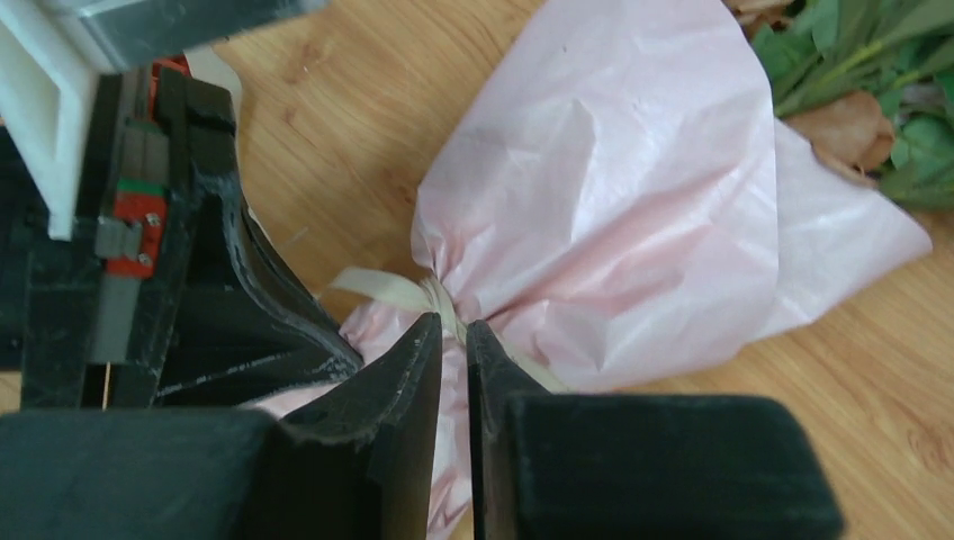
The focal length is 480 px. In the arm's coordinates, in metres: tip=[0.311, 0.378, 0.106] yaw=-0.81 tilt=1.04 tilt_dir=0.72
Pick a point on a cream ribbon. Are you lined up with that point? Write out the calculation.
Cream ribbon: at (422, 297)
Where the gripper would land if it went straight down: (452, 329)
Error right in the image: about -0.012 m
Error up in the image: about 0.012 m
Image right, in the arm's axes = (cos(yaw), sin(yaw)) = (cos(-0.81), sin(-0.81)) = (0.689, -0.724)
Image up, in the arm's axes = (-sin(yaw), cos(yaw)) = (0.724, 0.689)
Move = error right * image right + error up * image up = -0.012 * (0.689, -0.724) + 0.012 * (0.724, 0.689) = (0.000, 0.017) m
New position = tip + move = (0.311, 0.378) + (0.000, 0.017) = (0.311, 0.395) m
Distance to move = sqrt(0.000^2 + 0.017^2) = 0.017 m
Lined up (within 0.02 m)? 0.017 < 0.02, so yes
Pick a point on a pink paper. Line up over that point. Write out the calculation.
Pink paper: at (611, 236)
Where the gripper would land if it went straight down: (452, 329)
Error right in the image: about 0.059 m
Error up in the image: about 0.033 m
Image right, in the arm's axes = (cos(yaw), sin(yaw)) = (cos(-0.81), sin(-0.81)) = (0.689, -0.724)
Image up, in the arm's axes = (-sin(yaw), cos(yaw)) = (0.724, 0.689)
Move = error right * image right + error up * image up = 0.059 * (0.689, -0.724) + 0.033 * (0.724, 0.689) = (0.065, -0.020) m
New position = tip + move = (0.311, 0.378) + (0.065, -0.020) = (0.376, 0.358) m
Distance to move = sqrt(0.065^2 + (-0.020)^2) = 0.068 m
Lined up before the move (within 0.02 m)? 0.068 >= 0.02, so no
